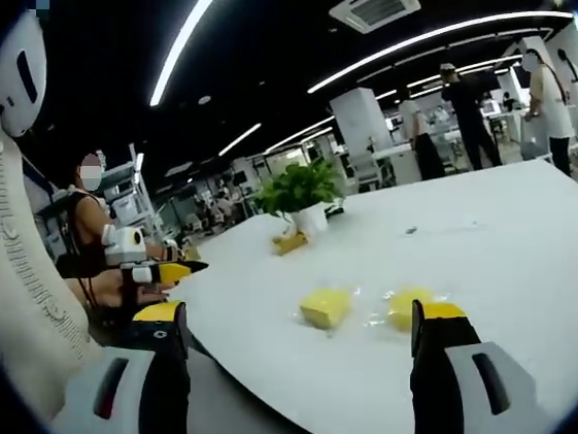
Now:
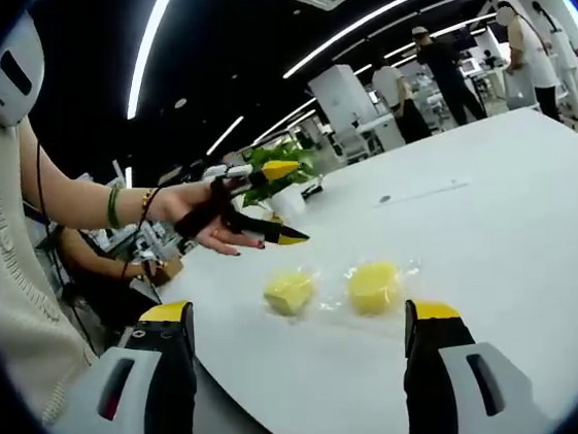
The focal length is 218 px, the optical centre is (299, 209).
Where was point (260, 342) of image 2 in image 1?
[296, 352]
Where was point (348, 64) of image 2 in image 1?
[371, 88]
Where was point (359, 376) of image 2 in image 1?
[401, 380]
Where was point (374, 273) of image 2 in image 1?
[412, 295]
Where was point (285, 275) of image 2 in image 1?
[322, 291]
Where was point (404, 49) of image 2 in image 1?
[427, 81]
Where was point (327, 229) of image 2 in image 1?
[353, 250]
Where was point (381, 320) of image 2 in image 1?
hidden
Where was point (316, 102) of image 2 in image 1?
[334, 121]
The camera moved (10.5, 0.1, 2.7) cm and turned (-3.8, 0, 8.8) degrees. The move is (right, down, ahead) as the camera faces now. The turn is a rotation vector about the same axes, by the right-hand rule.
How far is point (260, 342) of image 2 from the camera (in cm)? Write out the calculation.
Match in image 1: (296, 352)
Lens distortion: too large to triangulate
Estimated depth ≈ 33.8 cm
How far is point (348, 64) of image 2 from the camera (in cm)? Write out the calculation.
Match in image 1: (371, 88)
Lens distortion: too large to triangulate
Estimated depth ≈ 505.2 cm
